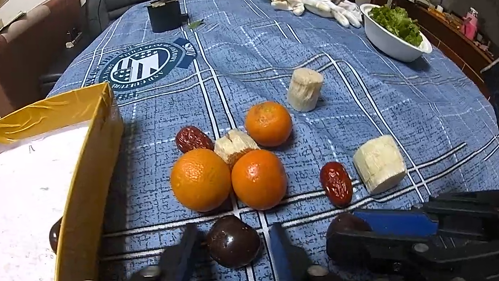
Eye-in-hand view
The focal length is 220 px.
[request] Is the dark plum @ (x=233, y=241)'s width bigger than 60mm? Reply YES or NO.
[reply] NO
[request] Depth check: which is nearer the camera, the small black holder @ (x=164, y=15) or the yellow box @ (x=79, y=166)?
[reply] the yellow box
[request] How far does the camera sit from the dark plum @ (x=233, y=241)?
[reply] approximately 10.6cm
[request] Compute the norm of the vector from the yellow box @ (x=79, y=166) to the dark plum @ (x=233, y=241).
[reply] approximately 9.3cm
